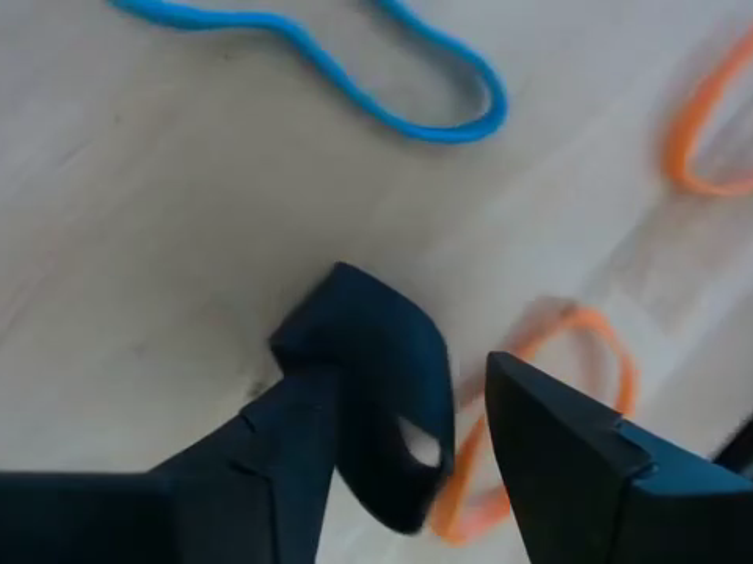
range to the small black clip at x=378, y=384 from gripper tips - 0.4 in
